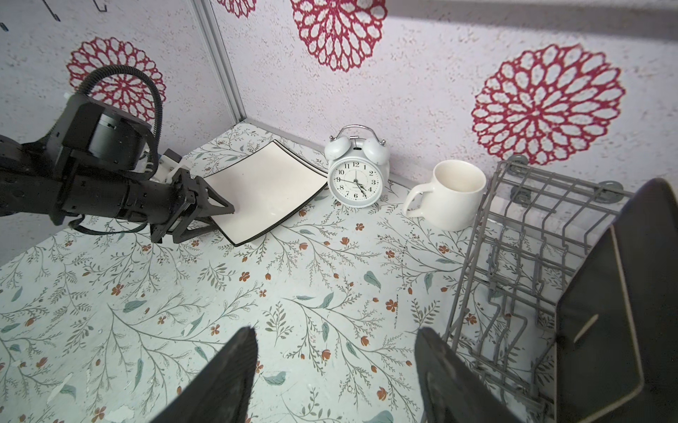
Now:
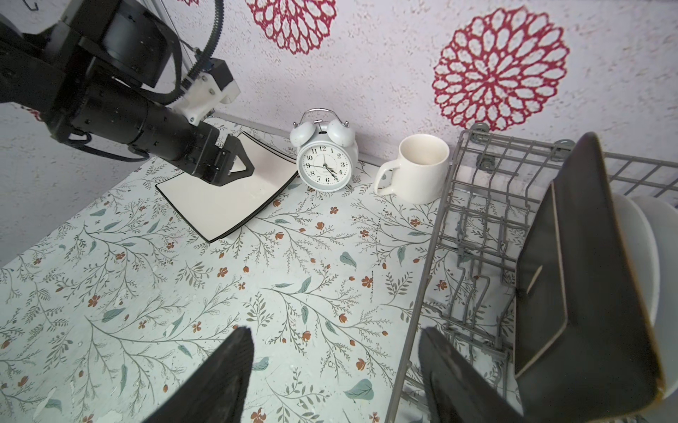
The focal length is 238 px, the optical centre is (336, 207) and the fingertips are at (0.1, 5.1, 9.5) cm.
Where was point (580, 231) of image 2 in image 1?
[655, 284]
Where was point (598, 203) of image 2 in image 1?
[674, 258]
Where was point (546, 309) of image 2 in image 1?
[599, 364]
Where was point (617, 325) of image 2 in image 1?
out of view
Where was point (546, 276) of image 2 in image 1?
[601, 327]
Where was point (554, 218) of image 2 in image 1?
[617, 265]
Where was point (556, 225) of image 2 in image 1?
[621, 274]
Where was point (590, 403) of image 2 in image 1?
out of view
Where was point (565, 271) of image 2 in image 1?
[636, 327]
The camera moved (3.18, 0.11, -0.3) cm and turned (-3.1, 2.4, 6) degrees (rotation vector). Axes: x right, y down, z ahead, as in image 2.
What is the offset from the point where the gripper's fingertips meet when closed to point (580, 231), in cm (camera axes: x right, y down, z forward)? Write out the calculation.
Same point in image 1: (655, 284)
Lens distortion: small
Corrected for the turn = (655, 284) rotated by (3.1, -2.4, -6) degrees = (630, 236)
Disparity in x = 630 - 580 = 50 px
Pixels from centre = 630 - 336 = 294 px
Depth = (focal length * move right - pixels from centre * move ahead) / disparity = (238 * 3.18 - 294 * (-0.3)) / 50 = (756.84 - (-88.2)) / 50 = 845.04 / 50 = 16.9 cm
Right of the camera = (x - centre x) * depth / focal length = (580 - 336) * 16.9 / 238 = 17.3 cm
Down from the camera = (y - centre y) * depth / focal length = (231 - 207) * 16.9 / 238 = 1.7 cm
Offset = (right, down, depth) - fingertips = (17.3, 1.7, 16.9) - (0.1, 5.1, 9.5) = (17.2, -3.4, 7.4) cm
If I closed now, would that point be between the fingertips? no
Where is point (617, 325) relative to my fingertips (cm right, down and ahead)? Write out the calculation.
Same point in image 1: out of view, so can't triangulate
Estimated depth ≈ 12.4 cm
Right of the camera ≈ 14.7 cm
Down from the camera ≈ 5.8 cm
Offset = (right, down, depth) - fingertips = (14.7, 5.8, 12.4) - (0.1, 5.1, 9.5) = (14.6, 0.7, 2.9) cm
If I closed now, would that point be between the fingertips? no
